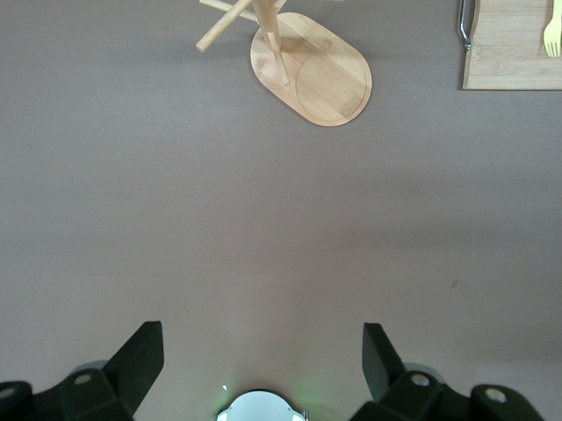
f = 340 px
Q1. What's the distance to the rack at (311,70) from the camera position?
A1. 570 mm

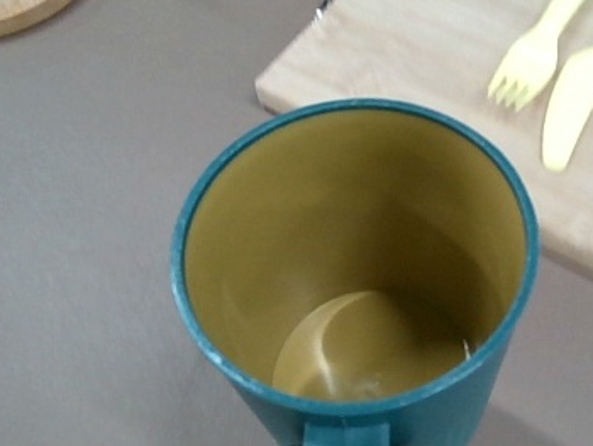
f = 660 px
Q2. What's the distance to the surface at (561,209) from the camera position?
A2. 292 mm

